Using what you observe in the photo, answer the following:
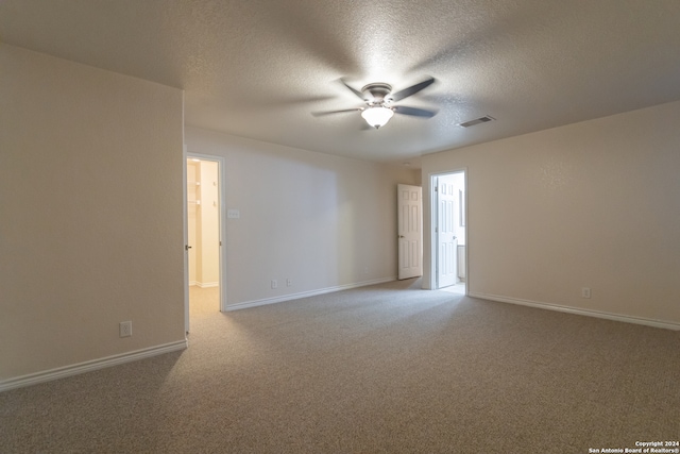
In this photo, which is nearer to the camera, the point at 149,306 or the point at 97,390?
the point at 97,390

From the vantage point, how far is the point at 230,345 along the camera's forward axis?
10.2ft

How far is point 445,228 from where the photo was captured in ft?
19.3

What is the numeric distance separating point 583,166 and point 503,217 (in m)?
1.16

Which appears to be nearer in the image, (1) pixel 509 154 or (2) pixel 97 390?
(2) pixel 97 390

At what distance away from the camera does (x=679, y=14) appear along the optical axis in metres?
1.93

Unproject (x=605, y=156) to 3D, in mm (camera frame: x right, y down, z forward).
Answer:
(3217, -851, 3752)

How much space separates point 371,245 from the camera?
6230mm

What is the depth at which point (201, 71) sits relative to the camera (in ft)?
8.56

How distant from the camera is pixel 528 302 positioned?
4.41 metres

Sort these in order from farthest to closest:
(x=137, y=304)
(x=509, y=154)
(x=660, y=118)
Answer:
(x=509, y=154) > (x=660, y=118) > (x=137, y=304)

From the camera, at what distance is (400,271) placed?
6.73m

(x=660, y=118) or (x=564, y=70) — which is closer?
(x=564, y=70)

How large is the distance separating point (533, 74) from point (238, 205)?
3.73 meters

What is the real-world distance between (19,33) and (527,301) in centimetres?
589

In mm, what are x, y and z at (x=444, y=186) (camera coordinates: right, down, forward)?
(1999, -771, 5906)

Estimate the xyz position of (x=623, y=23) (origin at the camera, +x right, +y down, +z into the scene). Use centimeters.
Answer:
(185, -133, 202)

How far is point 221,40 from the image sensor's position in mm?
2193

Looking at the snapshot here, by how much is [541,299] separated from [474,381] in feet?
8.71

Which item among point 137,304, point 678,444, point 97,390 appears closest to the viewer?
point 678,444

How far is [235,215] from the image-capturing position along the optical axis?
14.4ft

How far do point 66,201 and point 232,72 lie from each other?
168cm

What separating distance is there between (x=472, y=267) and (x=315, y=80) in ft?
12.6
